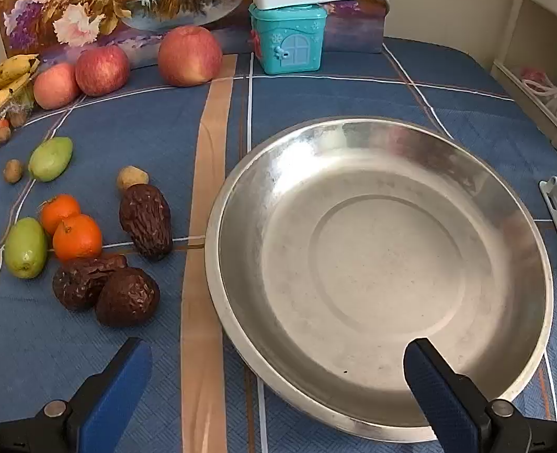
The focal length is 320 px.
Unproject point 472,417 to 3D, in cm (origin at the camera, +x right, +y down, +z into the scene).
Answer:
(4.9, 4.7, 5.9)

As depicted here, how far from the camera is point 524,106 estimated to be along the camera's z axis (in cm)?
38.7

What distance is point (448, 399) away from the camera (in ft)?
0.232

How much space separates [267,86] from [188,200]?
0.567 ft

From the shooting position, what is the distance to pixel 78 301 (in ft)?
0.567

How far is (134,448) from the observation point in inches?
5.35

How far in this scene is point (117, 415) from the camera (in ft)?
0.238

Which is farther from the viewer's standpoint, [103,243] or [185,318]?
[103,243]

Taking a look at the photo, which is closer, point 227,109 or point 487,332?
point 487,332

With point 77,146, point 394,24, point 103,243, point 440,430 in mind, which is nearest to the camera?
point 440,430

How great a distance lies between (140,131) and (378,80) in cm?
27.8

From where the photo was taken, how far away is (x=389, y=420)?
0.126m

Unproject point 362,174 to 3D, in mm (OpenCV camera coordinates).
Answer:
(68, -43, 251)

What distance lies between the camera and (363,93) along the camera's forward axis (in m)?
0.326

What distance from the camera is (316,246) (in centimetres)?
21.5

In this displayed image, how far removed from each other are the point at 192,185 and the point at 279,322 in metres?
0.130

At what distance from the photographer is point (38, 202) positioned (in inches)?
9.77

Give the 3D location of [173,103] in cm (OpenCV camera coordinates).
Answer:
(-11.2, -13.4, 31.7)

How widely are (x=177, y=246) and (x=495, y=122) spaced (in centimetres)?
37.8

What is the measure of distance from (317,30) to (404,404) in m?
0.363

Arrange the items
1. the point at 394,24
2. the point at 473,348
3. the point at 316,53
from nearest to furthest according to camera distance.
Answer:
the point at 473,348 < the point at 316,53 < the point at 394,24

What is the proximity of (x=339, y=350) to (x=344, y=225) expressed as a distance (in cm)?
8.9

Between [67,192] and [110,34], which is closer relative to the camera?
[67,192]
